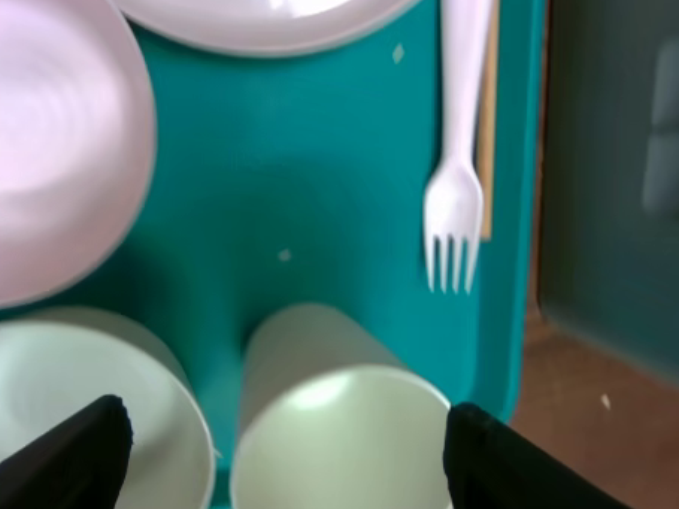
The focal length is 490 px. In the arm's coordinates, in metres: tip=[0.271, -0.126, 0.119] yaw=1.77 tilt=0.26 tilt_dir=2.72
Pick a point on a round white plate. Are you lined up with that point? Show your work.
Round white plate: at (266, 18)
Where the gripper would land: (244, 259)
Gap right in the image: about 0.010 m
Gap up in the image: about 0.098 m
Image right, in the arm's axes = (cos(yaw), sin(yaw)) = (cos(1.77), sin(1.77)) = (-0.198, 0.980)
Image up, in the arm's axes = (-sin(yaw), cos(yaw)) = (-0.980, -0.198)
Move = gap right * image right + gap up * image up = 0.010 * (-0.198, 0.980) + 0.098 * (-0.980, -0.198) = (-0.098, -0.010) m
New position = tip + move = (0.271, -0.126) + (-0.098, -0.010) = (0.173, -0.136) m
Distance to move = sqrt((-0.098)^2 + (-0.010)^2) = 0.099 m
Lined up (within 0.02 m)? 0.099 >= 0.02, so no
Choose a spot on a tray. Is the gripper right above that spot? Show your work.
Tray: at (279, 224)
Where the gripper would land: (244, 259)
Gap right in the image: about 0.016 m
Gap up in the image: about 0.016 m
Image right, in the arm's axes = (cos(yaw), sin(yaw)) = (cos(1.77), sin(1.77)) = (-0.198, 0.980)
Image up, in the arm's axes = (-sin(yaw), cos(yaw)) = (-0.980, -0.198)
Move = gap right * image right + gap up * image up = 0.016 * (-0.198, 0.980) + 0.016 * (-0.980, -0.198) = (-0.019, 0.013) m
New position = tip + move = (0.271, -0.126) + (-0.019, 0.013) = (0.252, -0.113) m
Distance to move = sqrt((-0.019)^2 + 0.013^2) = 0.023 m
Lined up (within 0.02 m)? 0.023 >= 0.02, so no
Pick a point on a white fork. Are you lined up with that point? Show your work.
White fork: at (455, 194)
Where the gripper would land: (244, 259)
Gap right in the image: about 0.093 m
Gap up in the image: about 0.029 m
Image right, in the arm's axes = (cos(yaw), sin(yaw)) = (cos(1.77), sin(1.77)) = (-0.198, 0.980)
Image up, in the arm's axes = (-sin(yaw), cos(yaw)) = (-0.980, -0.198)
Move = gap right * image right + gap up * image up = 0.093 * (-0.198, 0.980) + 0.029 * (-0.980, -0.198) = (-0.047, 0.085) m
New position = tip + move = (0.271, -0.126) + (-0.047, 0.085) = (0.224, -0.041) m
Distance to move = sqrt((-0.047)^2 + 0.085^2) = 0.097 m
Lined up (within 0.02 m)? 0.097 >= 0.02, so no
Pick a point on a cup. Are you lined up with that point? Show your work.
Cup: at (339, 451)
Where the gripper would land: (244, 259)
Gap right in the image: about 0.036 m
Gap up in the image: about -0.074 m
Image right, in the arm's axes = (cos(yaw), sin(yaw)) = (cos(1.77), sin(1.77)) = (-0.198, 0.980)
Image up, in the arm's axes = (-sin(yaw), cos(yaw)) = (-0.980, -0.198)
Move = gap right * image right + gap up * image up = 0.036 * (-0.198, 0.980) + (-0.074) * (-0.980, -0.198) = (0.065, 0.050) m
New position = tip + move = (0.271, -0.126) + (0.065, 0.050) = (0.336, -0.076) m
Distance to move = sqrt(0.065^2 + 0.050^2) = 0.082 m
Lined up (within 0.02 m)? 0.082 >= 0.02, so no
